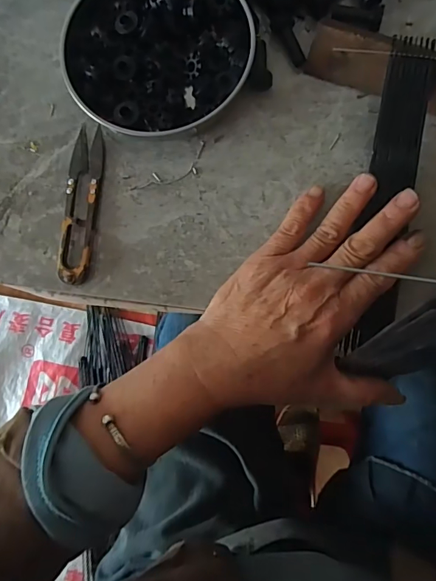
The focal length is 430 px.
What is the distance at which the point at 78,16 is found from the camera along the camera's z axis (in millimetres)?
309

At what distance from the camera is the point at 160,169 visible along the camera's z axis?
0.32 meters

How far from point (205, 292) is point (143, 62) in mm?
178

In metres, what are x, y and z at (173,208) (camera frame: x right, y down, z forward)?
(-0.032, -0.061, 0.312)

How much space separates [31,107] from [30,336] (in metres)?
0.89

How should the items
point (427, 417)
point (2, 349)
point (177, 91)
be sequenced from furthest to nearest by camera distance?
point (2, 349)
point (427, 417)
point (177, 91)

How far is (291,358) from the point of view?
0.27 m

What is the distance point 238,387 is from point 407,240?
0.14 meters

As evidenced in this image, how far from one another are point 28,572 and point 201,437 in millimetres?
257

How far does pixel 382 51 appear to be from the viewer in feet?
0.91

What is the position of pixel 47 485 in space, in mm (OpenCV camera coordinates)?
(-90, 101, 251)

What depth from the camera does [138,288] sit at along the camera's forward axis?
0.31m

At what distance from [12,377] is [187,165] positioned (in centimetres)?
99.7

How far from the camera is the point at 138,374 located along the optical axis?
27.6cm

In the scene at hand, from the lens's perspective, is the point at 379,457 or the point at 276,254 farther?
the point at 379,457

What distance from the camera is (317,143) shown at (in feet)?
1.00

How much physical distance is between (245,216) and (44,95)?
0.19 m

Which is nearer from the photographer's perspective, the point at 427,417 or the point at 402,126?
the point at 402,126

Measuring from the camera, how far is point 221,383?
0.27 meters

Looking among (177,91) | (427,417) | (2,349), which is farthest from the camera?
(2,349)

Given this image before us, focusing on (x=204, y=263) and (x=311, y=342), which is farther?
(x=204, y=263)

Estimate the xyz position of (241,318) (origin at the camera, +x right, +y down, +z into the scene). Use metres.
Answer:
(0.015, 0.016, 0.275)

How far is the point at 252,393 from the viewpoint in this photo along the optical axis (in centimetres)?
27.0
